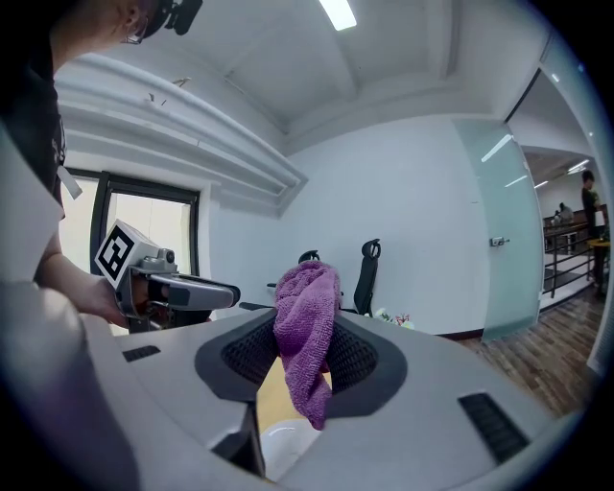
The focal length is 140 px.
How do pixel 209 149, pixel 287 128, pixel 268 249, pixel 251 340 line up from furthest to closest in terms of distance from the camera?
pixel 287 128
pixel 268 249
pixel 209 149
pixel 251 340

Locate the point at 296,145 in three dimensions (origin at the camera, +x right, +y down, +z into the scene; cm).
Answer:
(-9.6, -145.1, 196.1)

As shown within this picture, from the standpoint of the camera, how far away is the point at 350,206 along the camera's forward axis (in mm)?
1535

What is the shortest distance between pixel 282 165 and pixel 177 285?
161.8cm

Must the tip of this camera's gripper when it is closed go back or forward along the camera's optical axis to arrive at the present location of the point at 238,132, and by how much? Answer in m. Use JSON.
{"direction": "forward", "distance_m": 0.812}

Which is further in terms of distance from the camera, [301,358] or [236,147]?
[236,147]

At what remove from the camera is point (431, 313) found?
1053 mm

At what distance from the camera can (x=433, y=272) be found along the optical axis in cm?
108.1

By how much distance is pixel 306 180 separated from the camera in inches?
72.52

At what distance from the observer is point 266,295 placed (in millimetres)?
1675

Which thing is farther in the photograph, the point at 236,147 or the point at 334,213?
the point at 334,213

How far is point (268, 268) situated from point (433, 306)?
6.106 ft

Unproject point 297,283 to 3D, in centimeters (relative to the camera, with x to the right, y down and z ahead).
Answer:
(-0.5, 3.5, 11.7)

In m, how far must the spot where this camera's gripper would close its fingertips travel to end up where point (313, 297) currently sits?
0.027

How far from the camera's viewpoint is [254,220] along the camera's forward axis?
5.574ft

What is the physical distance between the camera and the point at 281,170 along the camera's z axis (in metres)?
1.630

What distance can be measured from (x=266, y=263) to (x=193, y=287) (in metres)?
1.678

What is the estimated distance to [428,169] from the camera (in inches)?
43.36

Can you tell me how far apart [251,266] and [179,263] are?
74.9cm

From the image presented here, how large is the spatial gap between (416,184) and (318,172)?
1.140 m

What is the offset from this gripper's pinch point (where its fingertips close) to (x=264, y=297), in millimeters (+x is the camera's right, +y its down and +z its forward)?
(-462, 629, 1543)

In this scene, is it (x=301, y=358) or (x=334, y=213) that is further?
(x=334, y=213)

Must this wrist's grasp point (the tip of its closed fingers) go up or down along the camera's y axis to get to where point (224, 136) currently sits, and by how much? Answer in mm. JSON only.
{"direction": "up", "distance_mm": 928}

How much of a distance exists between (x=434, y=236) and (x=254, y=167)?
77.18 inches

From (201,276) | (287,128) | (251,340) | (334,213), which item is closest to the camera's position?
(251,340)

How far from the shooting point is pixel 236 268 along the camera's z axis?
1392 mm

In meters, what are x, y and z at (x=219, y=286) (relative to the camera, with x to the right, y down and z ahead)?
(-0.101, 0.054, 0.156)
